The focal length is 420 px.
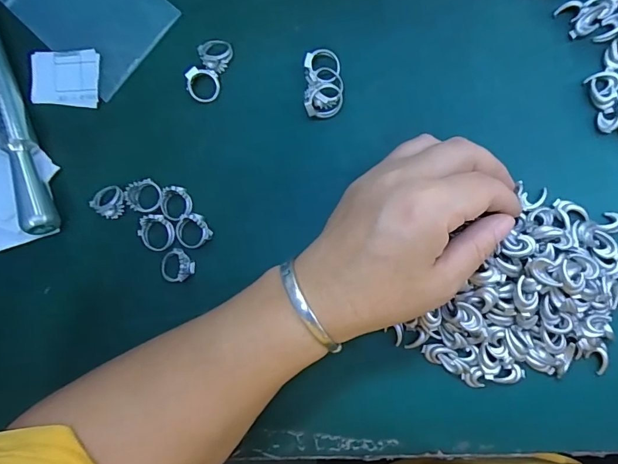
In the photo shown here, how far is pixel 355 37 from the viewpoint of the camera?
11.00 inches

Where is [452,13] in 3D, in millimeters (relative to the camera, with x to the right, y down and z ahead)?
(93, -137, 266)

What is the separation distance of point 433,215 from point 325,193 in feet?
0.333

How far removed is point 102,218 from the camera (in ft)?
0.994

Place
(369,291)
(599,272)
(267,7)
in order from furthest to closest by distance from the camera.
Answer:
1. (267,7)
2. (599,272)
3. (369,291)

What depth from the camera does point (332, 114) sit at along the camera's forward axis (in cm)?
27.3

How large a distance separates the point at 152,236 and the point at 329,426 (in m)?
0.169

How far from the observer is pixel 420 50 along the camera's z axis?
0.268 metres

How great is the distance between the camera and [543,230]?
0.225 m

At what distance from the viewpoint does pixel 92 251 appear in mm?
308

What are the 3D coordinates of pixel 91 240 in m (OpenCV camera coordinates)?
(-0.146, 0.007, 0.307)

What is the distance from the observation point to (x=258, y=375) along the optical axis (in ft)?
0.686

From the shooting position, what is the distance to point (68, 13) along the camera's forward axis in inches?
12.83

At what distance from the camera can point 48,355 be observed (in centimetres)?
35.1

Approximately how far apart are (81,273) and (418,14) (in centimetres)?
28.6

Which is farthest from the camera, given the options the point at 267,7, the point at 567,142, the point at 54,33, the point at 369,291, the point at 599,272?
the point at 54,33

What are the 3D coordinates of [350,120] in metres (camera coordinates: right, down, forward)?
(0.028, -0.071, 0.272)

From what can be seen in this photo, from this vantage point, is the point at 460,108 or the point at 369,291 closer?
the point at 369,291

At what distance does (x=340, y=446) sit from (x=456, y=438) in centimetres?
7.0

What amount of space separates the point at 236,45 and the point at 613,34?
23.3 centimetres

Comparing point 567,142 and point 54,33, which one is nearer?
point 567,142

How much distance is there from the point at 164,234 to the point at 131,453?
135 mm

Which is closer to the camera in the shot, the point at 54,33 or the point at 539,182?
the point at 539,182
